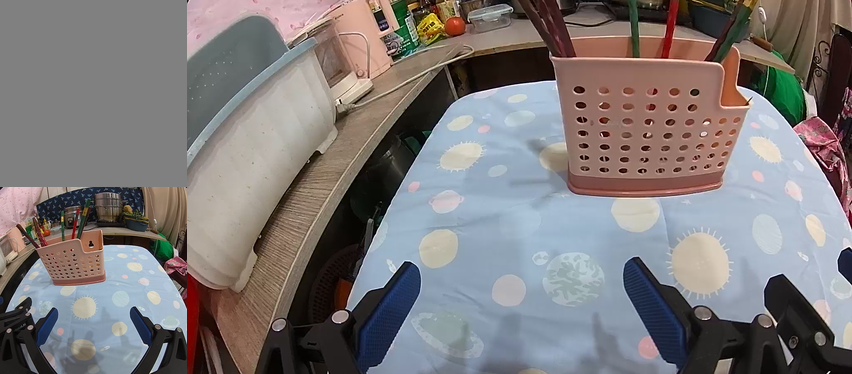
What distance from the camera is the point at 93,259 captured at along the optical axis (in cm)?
22.6

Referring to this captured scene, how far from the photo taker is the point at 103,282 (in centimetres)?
27.6

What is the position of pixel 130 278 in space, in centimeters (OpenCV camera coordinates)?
(12.1, -0.6, 27.2)

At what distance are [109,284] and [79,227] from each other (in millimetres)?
180

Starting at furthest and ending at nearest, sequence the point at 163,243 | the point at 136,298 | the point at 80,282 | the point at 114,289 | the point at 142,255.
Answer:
the point at 163,243
the point at 142,255
the point at 80,282
the point at 114,289
the point at 136,298

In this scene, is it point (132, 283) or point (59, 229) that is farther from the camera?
point (59, 229)

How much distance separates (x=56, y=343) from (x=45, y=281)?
23.9 centimetres

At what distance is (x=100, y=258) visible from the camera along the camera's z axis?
225 millimetres

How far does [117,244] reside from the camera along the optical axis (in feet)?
2.47

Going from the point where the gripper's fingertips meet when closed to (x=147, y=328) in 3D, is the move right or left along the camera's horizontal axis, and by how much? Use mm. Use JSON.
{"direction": "right", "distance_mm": 48}

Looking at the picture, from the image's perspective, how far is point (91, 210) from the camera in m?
0.89

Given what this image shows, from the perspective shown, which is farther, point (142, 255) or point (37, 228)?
point (142, 255)

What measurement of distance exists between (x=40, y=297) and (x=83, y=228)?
0.821 feet

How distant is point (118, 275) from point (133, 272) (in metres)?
0.06

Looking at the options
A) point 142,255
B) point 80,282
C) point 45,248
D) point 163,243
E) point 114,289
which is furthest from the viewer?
point 163,243

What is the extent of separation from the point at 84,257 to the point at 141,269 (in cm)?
22.0

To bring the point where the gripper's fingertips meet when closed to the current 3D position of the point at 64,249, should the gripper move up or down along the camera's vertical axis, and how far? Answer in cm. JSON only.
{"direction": "up", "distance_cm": 11.6}

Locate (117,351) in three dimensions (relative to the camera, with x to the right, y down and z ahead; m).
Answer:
(0.049, 0.146, 0.135)

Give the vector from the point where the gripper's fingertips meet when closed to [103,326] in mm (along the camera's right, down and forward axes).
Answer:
(20, 62, 55)

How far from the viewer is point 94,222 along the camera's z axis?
3.359 ft

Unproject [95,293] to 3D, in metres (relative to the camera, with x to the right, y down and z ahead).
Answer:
(0.005, 0.036, 0.250)

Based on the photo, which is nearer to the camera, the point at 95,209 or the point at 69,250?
the point at 69,250

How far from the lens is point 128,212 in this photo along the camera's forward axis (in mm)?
674

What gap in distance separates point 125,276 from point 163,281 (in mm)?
152

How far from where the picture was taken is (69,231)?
745 millimetres

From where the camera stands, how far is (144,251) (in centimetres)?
41.0

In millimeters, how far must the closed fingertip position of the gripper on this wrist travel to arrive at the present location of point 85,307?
101
